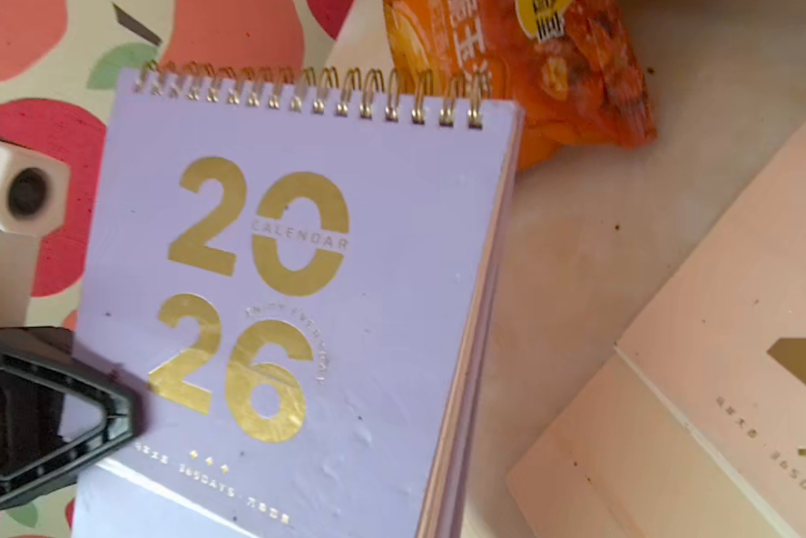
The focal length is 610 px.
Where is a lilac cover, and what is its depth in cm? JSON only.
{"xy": [417, 177], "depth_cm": 15.5}
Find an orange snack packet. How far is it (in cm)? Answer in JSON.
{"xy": [515, 11], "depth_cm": 26.4}
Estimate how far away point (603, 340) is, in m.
0.251
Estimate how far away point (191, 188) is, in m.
0.186
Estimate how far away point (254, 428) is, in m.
0.175
